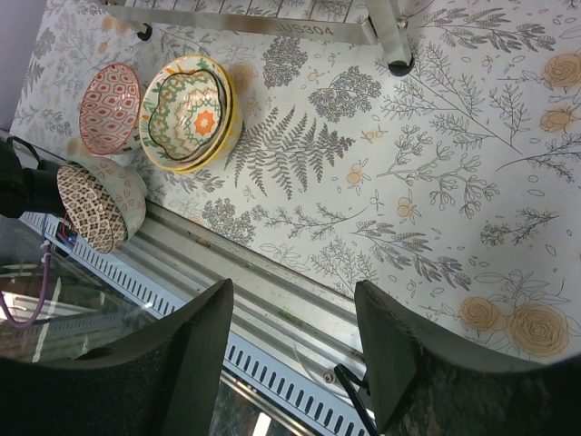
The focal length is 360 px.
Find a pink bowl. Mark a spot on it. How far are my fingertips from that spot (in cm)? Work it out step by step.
Where the fingertips would meet: pixel (291, 266), depth ≈ 14.9 cm
Pink bowl: pixel (109, 107), depth ≈ 46.9 cm
Forward = object depth - fingertip depth = 46.9 - 14.9 = 32.0 cm
Right of the fingertips ≈ -24.5 cm
Down from the fingertips ≈ -17.1 cm
Distance = √(forward² + right² + down²) = √(32.0² + (-24.5)² + (-17.1)²) = 43.8 cm
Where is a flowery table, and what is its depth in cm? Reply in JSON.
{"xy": [436, 181], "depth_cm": 31.0}
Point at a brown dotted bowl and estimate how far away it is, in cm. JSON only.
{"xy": [97, 204], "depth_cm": 39.5}
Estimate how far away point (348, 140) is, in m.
0.351
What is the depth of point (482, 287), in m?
0.287
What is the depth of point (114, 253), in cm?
49.3
